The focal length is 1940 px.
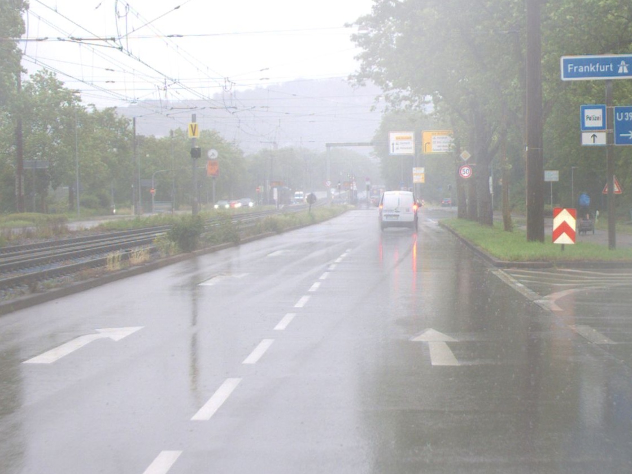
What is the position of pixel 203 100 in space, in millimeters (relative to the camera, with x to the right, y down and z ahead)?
(-2994, -3600, 51519)

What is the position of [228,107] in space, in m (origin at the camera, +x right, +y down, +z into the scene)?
(-2.32, -3.42, 51.51)

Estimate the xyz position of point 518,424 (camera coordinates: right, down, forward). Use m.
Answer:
(4.69, 4.32, 44.66)

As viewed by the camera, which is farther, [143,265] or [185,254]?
[185,254]

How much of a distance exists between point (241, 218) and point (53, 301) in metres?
31.1

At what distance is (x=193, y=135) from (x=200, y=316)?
188 inches

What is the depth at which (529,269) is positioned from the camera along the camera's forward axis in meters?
40.8

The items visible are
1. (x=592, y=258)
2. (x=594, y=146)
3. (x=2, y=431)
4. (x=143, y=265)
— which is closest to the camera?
(x=2, y=431)

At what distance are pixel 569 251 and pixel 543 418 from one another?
5193 millimetres

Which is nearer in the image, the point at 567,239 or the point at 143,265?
the point at 143,265

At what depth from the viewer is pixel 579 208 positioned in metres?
41.2

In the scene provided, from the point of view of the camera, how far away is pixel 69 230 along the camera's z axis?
73982 millimetres

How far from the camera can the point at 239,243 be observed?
5635 centimetres

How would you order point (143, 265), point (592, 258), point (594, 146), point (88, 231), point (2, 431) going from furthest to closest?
point (88, 231), point (594, 146), point (592, 258), point (143, 265), point (2, 431)

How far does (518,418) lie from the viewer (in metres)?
44.7

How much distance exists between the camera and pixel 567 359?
135ft

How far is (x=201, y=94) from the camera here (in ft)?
169

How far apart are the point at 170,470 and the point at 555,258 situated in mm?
30651

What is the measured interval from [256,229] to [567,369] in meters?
18.8

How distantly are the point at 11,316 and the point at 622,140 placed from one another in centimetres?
2349

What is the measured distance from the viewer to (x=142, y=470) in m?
10.8

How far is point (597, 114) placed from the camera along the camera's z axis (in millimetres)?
44126

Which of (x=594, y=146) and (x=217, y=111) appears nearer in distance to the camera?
(x=594, y=146)
